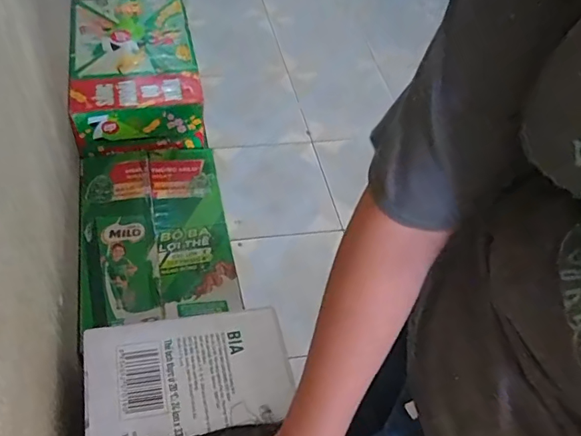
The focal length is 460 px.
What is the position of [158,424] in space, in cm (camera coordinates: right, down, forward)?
(-14.2, 22.3, 46.8)

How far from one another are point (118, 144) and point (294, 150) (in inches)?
37.35

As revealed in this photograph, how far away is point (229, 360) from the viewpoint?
0.529m

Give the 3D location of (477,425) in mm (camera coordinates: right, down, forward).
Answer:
(146, 168, 395)

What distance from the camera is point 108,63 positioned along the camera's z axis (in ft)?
2.732

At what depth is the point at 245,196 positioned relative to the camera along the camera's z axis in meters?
1.552

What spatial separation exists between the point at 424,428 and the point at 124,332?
335mm

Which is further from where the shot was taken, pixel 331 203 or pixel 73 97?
pixel 331 203

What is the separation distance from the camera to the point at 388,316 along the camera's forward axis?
0.426 m

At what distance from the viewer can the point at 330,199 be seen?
159.7 centimetres

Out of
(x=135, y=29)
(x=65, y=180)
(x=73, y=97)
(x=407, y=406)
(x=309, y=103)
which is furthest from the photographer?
(x=309, y=103)

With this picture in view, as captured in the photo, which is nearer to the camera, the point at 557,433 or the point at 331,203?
the point at 557,433

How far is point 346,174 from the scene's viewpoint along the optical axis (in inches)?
67.29

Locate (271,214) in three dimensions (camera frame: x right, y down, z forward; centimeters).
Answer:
(-7.2, -0.9, 152.0)

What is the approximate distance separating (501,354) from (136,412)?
13.88 inches

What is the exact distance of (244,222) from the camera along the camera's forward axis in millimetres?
1479

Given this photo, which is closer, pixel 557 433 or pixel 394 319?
pixel 557 433

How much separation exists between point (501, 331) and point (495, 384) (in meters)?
0.041

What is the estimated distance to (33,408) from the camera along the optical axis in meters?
0.401

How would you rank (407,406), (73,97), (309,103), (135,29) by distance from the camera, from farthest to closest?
(309,103) → (135,29) → (73,97) → (407,406)

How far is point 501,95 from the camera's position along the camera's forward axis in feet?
1.012

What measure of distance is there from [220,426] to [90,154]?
1.850 ft

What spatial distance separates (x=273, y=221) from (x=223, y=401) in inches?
40.29
